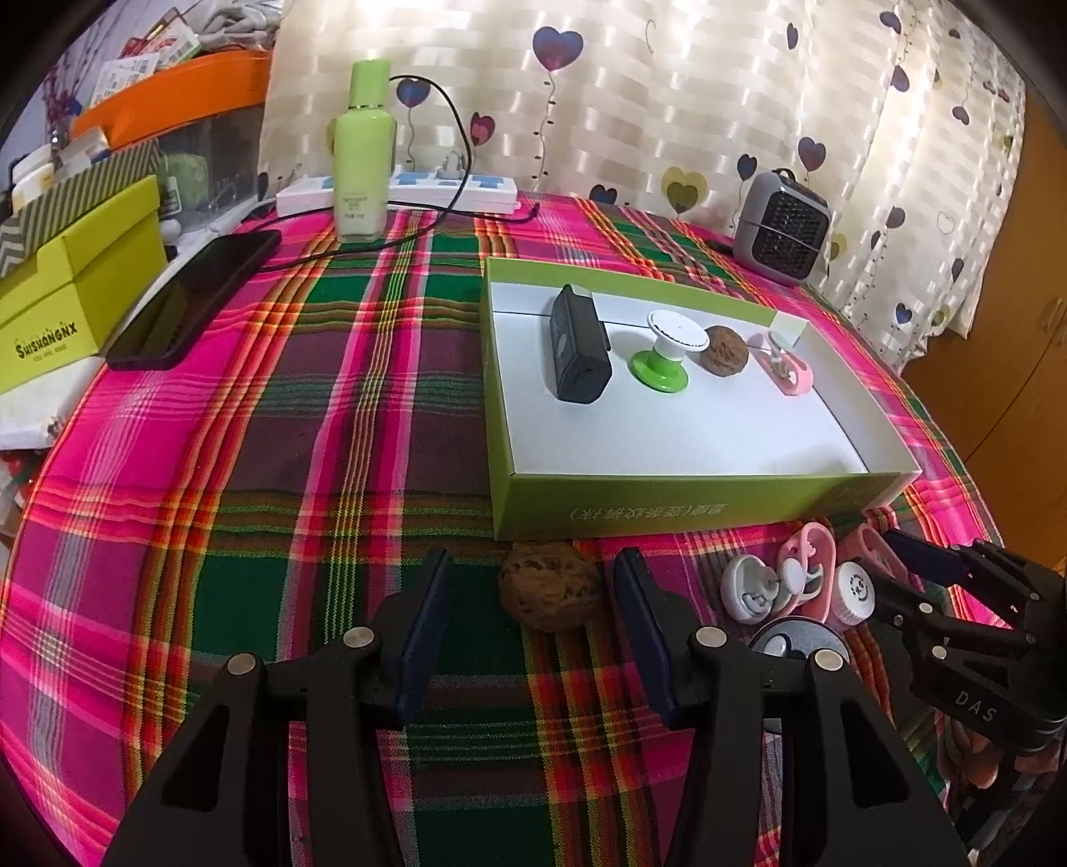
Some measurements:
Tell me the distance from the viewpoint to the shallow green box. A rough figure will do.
5 in

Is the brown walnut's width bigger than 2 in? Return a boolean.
False

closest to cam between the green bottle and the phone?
The phone

